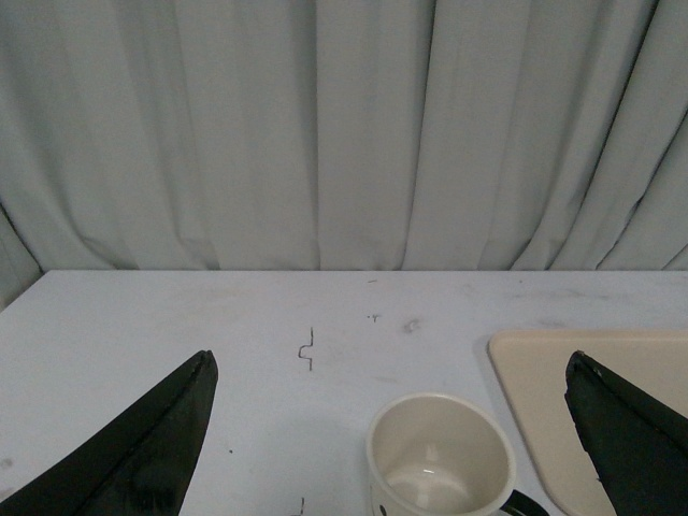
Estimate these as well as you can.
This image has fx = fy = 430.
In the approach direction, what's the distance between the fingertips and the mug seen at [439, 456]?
14.4 cm.
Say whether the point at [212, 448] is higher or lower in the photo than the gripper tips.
Lower.
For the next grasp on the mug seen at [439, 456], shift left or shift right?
Right.
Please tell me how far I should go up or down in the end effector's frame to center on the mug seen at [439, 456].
Down: 23.7 cm.
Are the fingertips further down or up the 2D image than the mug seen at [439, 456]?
Up.
